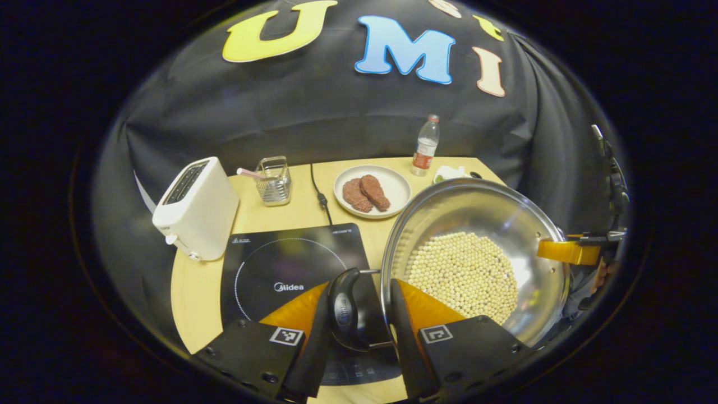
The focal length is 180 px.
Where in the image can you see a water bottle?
(426, 146)

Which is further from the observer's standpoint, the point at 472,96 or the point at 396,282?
the point at 472,96

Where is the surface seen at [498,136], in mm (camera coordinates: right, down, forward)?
(716, -391, 639)

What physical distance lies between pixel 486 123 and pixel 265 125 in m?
0.885

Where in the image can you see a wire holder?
(273, 180)

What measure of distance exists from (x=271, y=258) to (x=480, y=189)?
1.185 feet

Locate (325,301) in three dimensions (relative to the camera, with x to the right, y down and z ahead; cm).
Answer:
(-2.4, 7.8, 10.7)

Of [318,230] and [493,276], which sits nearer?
[493,276]

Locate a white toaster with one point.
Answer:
(196, 207)

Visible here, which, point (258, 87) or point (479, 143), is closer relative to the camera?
point (258, 87)

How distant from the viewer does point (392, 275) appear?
0.151m

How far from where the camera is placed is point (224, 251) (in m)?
0.320

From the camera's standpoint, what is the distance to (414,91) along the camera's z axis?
1.474ft

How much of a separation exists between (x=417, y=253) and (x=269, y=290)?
9.59 inches

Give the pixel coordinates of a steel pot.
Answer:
(477, 218)

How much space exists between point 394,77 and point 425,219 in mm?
501

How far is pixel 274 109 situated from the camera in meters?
0.417

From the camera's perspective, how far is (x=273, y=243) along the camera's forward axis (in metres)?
0.312

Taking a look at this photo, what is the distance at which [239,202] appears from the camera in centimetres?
45.3

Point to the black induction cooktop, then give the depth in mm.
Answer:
(280, 264), 281 mm

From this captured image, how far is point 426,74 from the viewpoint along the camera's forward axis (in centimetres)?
40.5

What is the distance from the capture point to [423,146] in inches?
19.89

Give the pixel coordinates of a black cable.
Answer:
(321,197)
